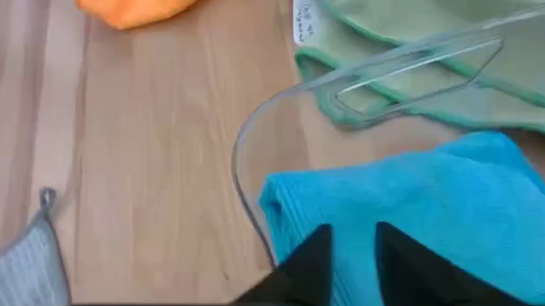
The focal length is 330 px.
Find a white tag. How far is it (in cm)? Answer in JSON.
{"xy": [309, 9], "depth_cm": 25.7}
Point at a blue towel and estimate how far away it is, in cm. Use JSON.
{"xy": [461, 193], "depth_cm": 17.5}
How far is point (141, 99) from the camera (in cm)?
28.5
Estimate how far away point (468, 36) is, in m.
0.23
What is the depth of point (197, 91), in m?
0.28
